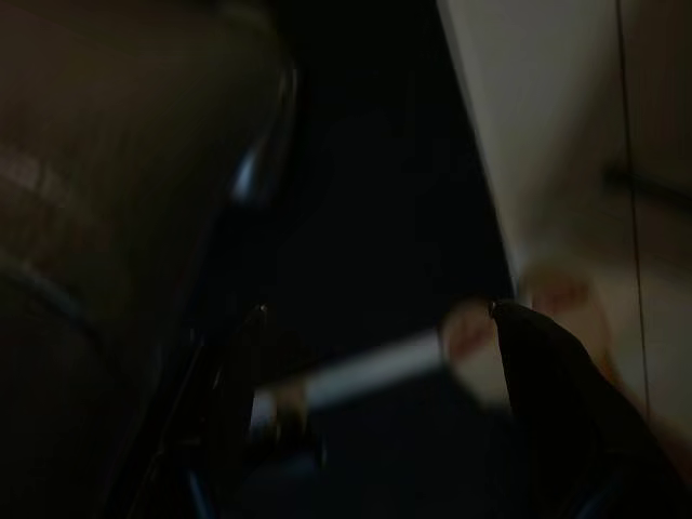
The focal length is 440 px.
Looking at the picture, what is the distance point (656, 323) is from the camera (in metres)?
0.797

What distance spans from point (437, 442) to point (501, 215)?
0.477m

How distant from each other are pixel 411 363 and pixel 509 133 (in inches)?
16.71

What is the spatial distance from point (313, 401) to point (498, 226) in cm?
45.6

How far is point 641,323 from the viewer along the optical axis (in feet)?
2.639

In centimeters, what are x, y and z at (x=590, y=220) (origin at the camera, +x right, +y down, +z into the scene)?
(40.8, -5.0, 73.1)

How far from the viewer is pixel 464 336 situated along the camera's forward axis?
0.733 meters

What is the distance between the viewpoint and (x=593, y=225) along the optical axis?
73.5 centimetres

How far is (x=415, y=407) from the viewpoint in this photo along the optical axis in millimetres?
828

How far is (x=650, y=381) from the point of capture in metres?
0.845

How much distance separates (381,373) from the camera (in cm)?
79.4

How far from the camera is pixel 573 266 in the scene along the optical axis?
2.414 feet

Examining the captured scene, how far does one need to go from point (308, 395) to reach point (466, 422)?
31.6 cm

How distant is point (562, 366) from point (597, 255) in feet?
2.560

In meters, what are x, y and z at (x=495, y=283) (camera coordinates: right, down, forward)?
(0.250, 0.057, 0.736)

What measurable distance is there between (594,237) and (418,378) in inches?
15.49

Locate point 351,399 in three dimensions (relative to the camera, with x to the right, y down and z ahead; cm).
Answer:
(0.7, 27.9, 81.2)

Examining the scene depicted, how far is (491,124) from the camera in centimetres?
61.5
